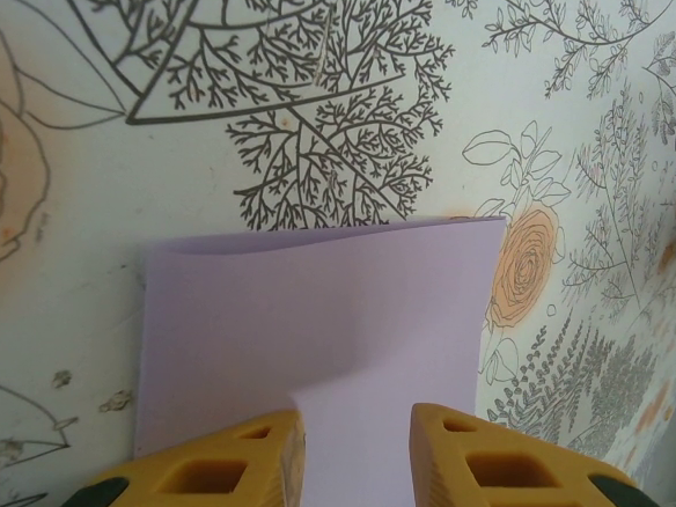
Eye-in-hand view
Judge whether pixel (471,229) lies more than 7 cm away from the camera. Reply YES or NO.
YES
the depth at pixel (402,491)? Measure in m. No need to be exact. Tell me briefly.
The distance between the lens and pixel (402,491) is 0.13 m.
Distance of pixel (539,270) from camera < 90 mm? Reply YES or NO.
NO
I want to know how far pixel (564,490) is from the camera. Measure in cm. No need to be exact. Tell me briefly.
Pixel (564,490) lies at roughly 6 cm from the camera.
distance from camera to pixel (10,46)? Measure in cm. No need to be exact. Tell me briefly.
The distance between the lens and pixel (10,46) is 5 cm.
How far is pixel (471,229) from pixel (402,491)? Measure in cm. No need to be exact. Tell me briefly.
In the real scene, pixel (471,229) and pixel (402,491) are separated by 8 cm, point to point.
